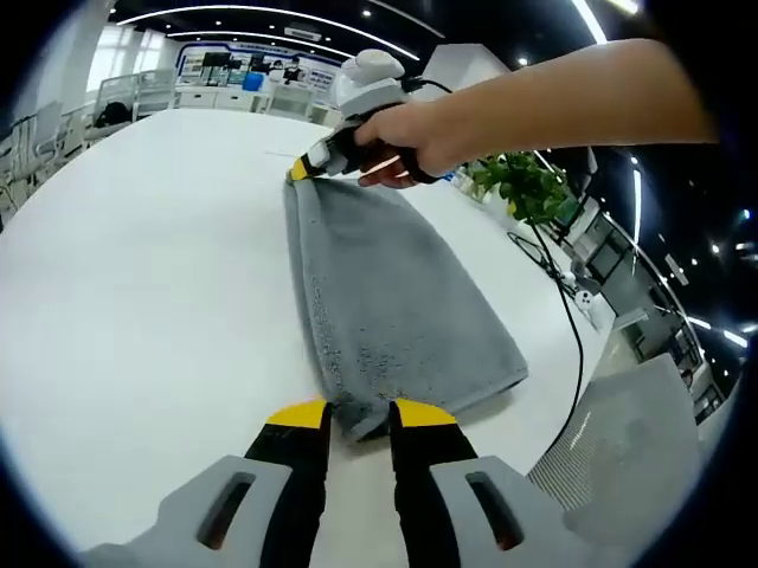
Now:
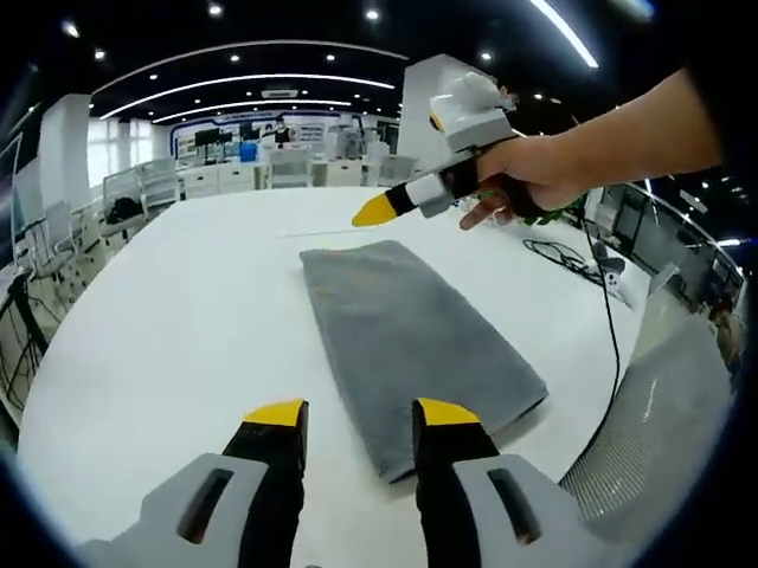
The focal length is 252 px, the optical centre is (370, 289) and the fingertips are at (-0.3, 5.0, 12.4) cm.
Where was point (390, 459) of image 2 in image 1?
[357, 409]
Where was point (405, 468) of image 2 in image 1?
[377, 423]
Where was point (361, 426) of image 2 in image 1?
[327, 355]
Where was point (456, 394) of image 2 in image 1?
[438, 352]
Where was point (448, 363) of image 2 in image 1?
[432, 314]
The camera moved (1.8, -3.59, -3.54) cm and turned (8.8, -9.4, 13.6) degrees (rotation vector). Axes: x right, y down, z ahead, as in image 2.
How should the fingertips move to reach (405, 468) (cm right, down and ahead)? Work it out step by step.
In image 1: (377, 423)
Lens distortion: large, but it mostly cancels out here
Corrected for the turn = (377, 423) rotated by (-8.8, 9.4, -13.6) degrees = (462, 471)
Disparity in x = 462 - 405 = 57 px
Pixels from centre = 462 - 370 = 92 px
Depth = (focal length * move right - pixels from centre * move ahead) / disparity = (252 * 1.8 - 92 * (-3.54)) / 57 = (453.6 - (-325.68)) / 57 = 779.28 / 57 = 13.7 cm
Right of the camera ≈ 2.4 cm
Down from the camera ≈ 12.0 cm
From the fingertips = (right, down, depth) - fingertips = (2.4, 12.0, 13.7) - (-0.3, 5.0, 12.4) = (2.7, 7.0, 1.3) cm
Between the fingers? no
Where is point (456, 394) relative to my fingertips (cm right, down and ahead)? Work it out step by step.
In image 1: (438, 352)
Lens distortion: too large to triangulate
Depth by eye ≈ 19.1 cm
Right of the camera ≈ 7.3 cm
Down from the camera ≈ 8.9 cm
From the fingertips = (right, down, depth) - fingertips = (7.3, 8.9, 19.1) - (-0.3, 5.0, 12.4) = (7.6, 3.9, 6.7) cm
Between the fingers? no
